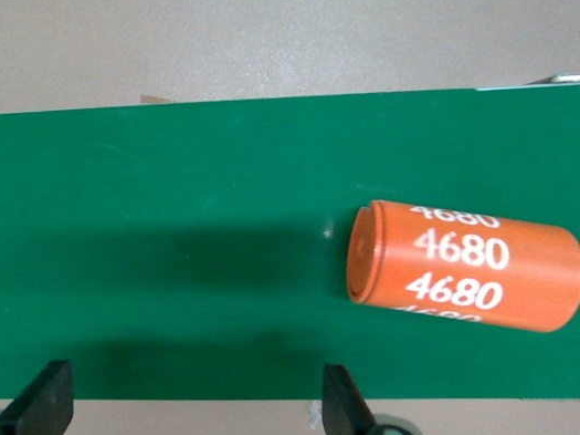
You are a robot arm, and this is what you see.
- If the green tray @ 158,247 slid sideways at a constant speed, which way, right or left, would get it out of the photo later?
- Right.
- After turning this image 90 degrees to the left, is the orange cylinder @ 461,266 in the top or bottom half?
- Top.
